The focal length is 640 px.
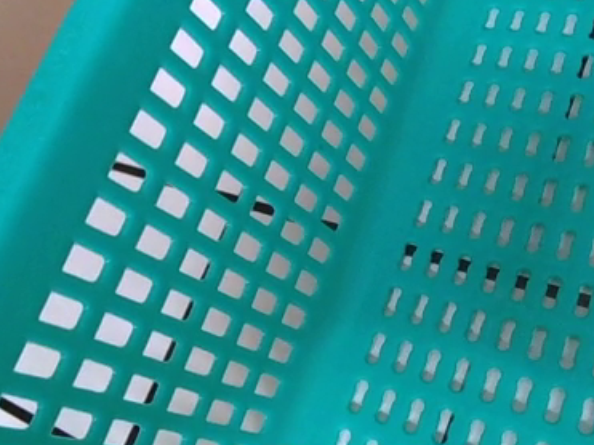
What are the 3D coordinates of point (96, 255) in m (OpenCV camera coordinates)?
(-0.042, 0.007, 0.139)

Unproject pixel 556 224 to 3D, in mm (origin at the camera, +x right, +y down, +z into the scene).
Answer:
(77, 1, 182)

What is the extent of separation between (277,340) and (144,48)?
0.090 meters

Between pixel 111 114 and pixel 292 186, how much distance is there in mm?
58

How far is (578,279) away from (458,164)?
53 mm

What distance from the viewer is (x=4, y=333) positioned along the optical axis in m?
0.123

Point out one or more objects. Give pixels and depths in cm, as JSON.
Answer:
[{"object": "green basket", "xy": [168, 184], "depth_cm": 14.7}]

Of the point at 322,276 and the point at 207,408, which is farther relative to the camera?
the point at 322,276

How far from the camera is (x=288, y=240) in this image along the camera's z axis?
18.3 cm

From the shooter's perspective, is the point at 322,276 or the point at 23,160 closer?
the point at 23,160

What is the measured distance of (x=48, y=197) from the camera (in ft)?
0.416

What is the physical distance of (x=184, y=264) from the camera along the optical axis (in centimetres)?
15.9

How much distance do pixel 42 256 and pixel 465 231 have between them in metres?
0.121

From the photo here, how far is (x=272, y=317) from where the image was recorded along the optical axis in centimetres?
17.8

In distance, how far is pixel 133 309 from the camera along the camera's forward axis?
14.4 cm

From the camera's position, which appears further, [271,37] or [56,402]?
[271,37]

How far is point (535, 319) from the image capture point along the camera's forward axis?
0.174 m

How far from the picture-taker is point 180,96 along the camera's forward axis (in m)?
0.148
